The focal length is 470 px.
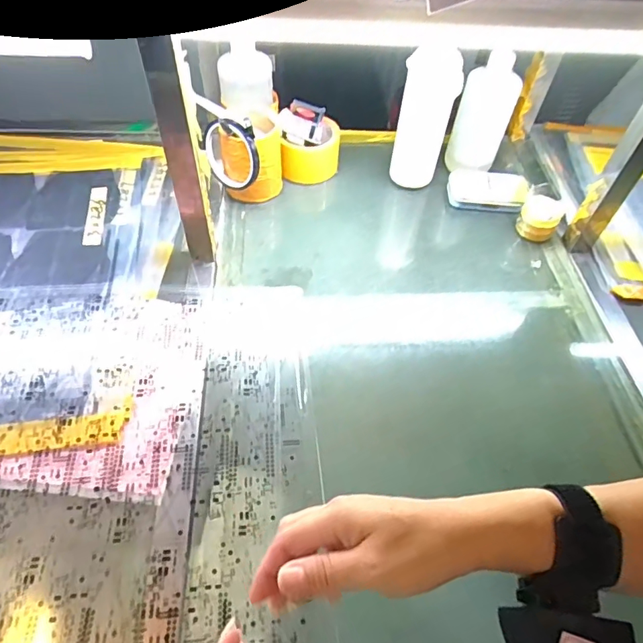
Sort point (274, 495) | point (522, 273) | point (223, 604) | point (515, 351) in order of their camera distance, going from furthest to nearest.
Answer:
point (522, 273) > point (515, 351) > point (274, 495) > point (223, 604)

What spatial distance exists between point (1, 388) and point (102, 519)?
0.17 meters

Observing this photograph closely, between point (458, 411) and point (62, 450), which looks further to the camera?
point (458, 411)

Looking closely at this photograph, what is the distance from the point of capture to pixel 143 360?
0.49 m

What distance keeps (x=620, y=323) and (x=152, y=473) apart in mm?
553

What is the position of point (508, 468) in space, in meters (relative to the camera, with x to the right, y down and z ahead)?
(0.191, 0.150, 0.479)

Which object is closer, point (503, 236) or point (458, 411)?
point (458, 411)

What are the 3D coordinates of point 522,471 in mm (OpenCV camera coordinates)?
(205, 153, 479)

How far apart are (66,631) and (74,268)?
1.216ft

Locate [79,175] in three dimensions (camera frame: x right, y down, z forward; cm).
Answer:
(-34.1, -20.6, 66.2)

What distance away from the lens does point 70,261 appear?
563 millimetres

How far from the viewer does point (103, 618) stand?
1.206ft

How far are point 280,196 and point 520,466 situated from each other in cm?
47.6

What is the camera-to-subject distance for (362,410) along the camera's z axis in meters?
0.50

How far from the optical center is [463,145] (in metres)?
0.68

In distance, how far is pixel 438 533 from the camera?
0.27 metres

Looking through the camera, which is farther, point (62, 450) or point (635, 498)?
point (62, 450)

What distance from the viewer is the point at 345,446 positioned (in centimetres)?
47.3

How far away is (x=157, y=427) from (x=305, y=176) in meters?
0.41

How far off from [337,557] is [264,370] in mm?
258

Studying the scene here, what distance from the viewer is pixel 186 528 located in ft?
1.35

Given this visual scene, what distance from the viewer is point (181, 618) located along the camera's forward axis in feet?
1.22

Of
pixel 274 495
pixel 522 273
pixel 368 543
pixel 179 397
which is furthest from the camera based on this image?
pixel 522 273
